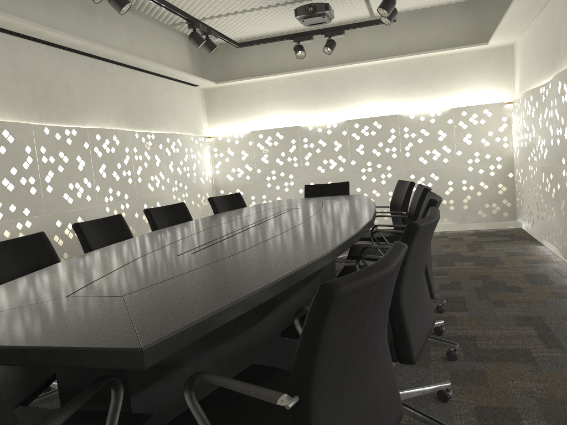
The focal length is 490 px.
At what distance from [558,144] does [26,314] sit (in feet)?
11.9

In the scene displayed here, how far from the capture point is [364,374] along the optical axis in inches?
40.1

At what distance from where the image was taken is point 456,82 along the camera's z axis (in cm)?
556

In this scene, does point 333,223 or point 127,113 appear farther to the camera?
point 127,113

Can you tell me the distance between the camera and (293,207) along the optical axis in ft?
11.3

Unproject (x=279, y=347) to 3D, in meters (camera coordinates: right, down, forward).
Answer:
(-0.02, 0.54, 1.96)

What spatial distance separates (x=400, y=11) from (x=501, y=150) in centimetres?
188

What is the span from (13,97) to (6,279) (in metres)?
1.93

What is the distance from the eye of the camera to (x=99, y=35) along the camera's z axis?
14.3ft

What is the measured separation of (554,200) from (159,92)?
155 inches

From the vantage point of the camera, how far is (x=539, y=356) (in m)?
2.20

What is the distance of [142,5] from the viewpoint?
442 cm

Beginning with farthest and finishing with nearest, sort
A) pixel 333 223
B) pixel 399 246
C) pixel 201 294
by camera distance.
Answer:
pixel 333 223 > pixel 201 294 > pixel 399 246

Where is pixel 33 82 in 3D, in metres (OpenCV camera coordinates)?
(-1.82, -0.95, 3.58)

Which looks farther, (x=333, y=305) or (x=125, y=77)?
(x=125, y=77)

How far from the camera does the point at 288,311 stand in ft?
6.77

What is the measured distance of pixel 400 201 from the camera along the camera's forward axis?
371 centimetres

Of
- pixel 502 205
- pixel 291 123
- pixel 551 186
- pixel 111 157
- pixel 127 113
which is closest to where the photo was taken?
pixel 551 186

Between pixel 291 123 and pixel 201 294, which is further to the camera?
pixel 291 123

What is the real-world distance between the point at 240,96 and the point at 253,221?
382cm

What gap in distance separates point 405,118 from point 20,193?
4.04 m

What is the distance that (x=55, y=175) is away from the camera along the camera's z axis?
365 cm

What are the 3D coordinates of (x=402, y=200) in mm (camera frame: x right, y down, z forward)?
(881, -92, 3644)
